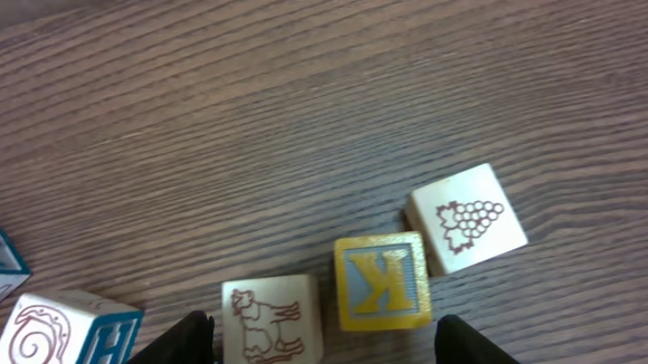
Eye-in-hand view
Switching this landscape shot to portrait by rotating it 90 degrees to the right, is the swirl cube at pixel [36, 339] below or above the yellow cube at pixel [382, 283]?
above
Where, right or left, would the swirl cube at pixel [36, 339] be in a left-right mirrored copy of the picture?
right
